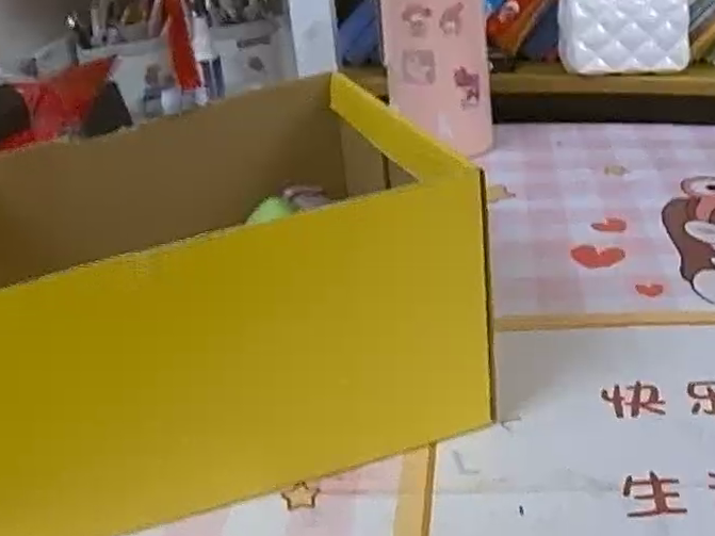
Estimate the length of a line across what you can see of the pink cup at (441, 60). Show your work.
True size ≈ 8.3 cm
Edges: (384, 66), (487, 57)
Size in pixels = √((487 − 384)² + (66 − 57)²) = 103 px
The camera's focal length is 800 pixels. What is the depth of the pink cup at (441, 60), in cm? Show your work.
Depth = focal length × true size ÷ size in pixels = 800 × 8.3 ÷ 103 = 64.5 cm
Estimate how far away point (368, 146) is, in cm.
40.5
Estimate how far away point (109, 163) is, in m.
0.42
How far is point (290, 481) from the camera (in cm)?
32.1
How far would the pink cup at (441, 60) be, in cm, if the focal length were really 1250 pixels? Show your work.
Depth = focal length × true size ÷ size in pixels = 1250 × 8.3 ÷ 103 = 100.7 cm
